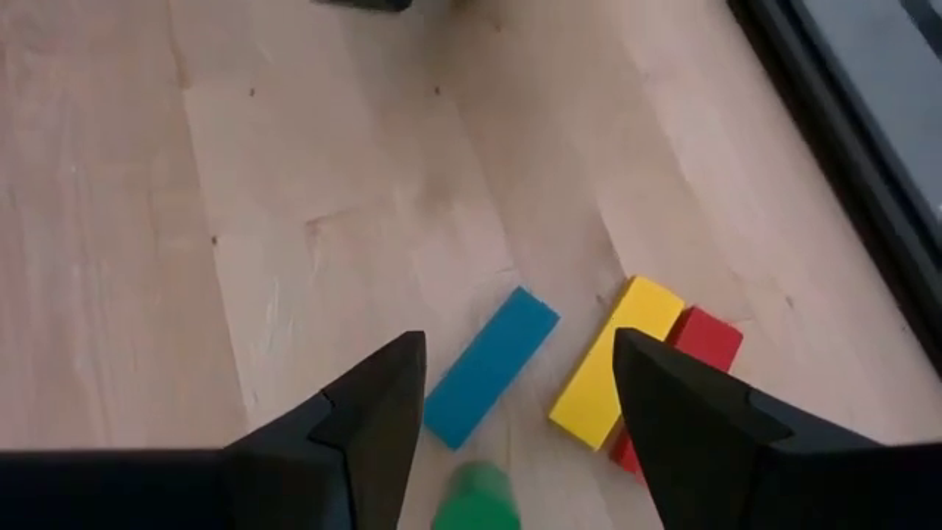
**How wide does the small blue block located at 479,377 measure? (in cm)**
2.3 centimetres

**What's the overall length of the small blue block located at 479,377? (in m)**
0.071 metres

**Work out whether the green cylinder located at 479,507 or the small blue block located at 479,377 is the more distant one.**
the small blue block

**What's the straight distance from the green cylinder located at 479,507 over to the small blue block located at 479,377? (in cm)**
6.1 centimetres

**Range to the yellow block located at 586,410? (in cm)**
19.5 centimetres

